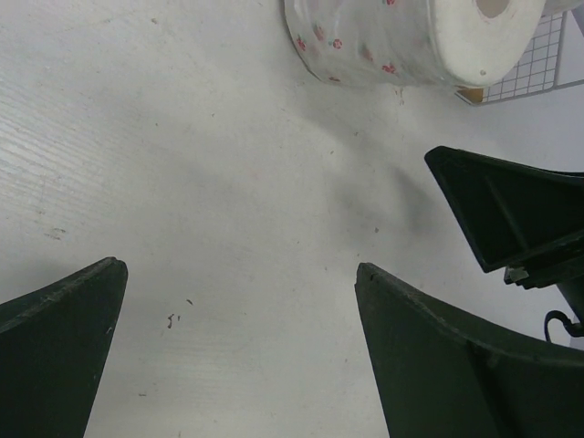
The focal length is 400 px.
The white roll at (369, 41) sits 16.3 cm from the gripper's fingertips.
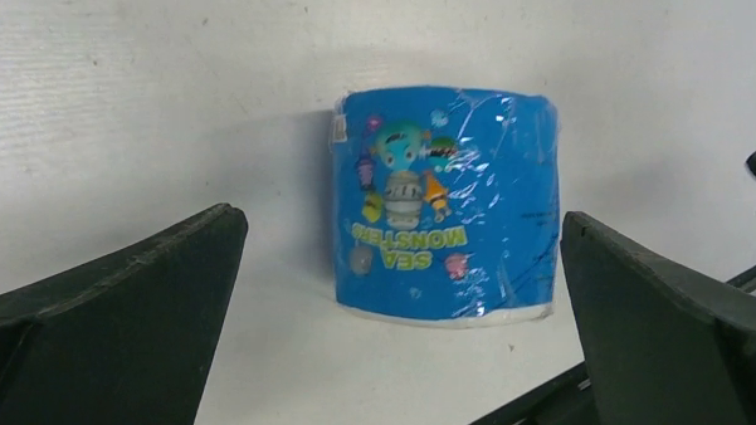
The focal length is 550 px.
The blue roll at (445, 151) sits 7.8 cm from the gripper's fingertips.
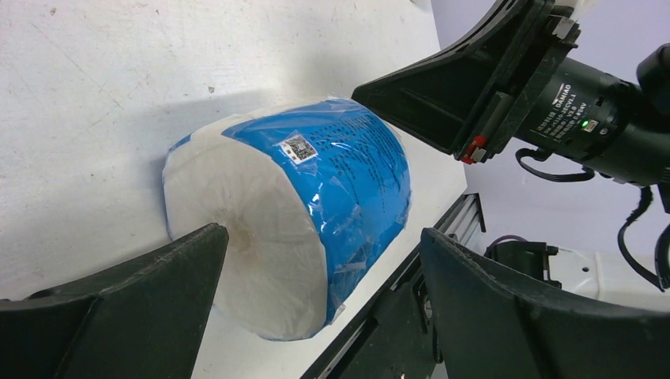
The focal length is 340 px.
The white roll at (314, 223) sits 1.8 cm from the gripper's fingertips.
